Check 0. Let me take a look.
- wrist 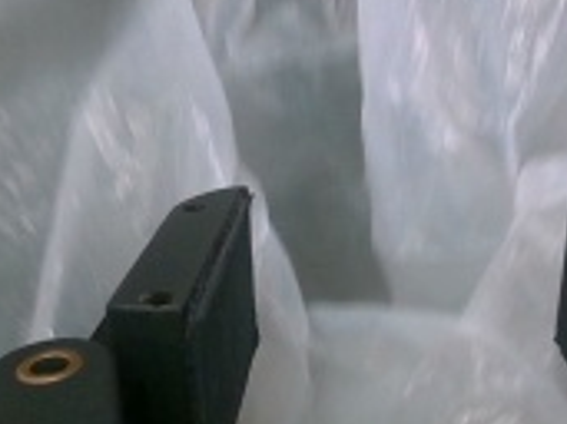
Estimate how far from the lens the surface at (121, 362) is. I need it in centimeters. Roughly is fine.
~8 cm

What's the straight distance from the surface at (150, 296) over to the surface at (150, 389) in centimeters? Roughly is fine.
~1 cm

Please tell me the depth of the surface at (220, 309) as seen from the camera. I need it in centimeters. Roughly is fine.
~8 cm

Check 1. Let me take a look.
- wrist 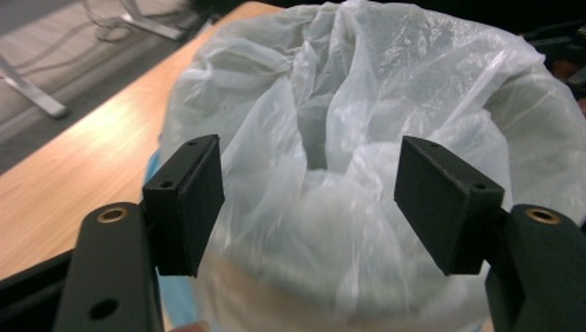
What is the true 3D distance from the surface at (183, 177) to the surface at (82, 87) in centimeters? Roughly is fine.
~184 cm

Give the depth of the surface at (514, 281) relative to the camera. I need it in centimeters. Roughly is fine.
~7 cm

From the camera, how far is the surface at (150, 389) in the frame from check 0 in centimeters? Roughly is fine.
~8 cm

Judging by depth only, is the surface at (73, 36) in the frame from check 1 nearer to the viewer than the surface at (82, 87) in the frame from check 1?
no

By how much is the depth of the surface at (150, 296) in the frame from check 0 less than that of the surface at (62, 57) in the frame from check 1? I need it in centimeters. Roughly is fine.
163 cm

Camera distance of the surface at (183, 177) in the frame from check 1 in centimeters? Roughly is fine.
~8 cm

